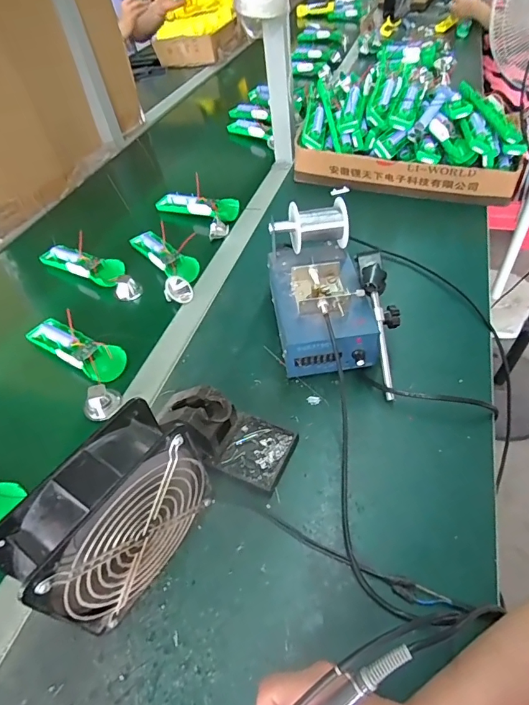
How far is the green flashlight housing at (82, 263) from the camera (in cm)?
69.2
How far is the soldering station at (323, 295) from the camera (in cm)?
55.1
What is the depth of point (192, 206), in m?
0.78
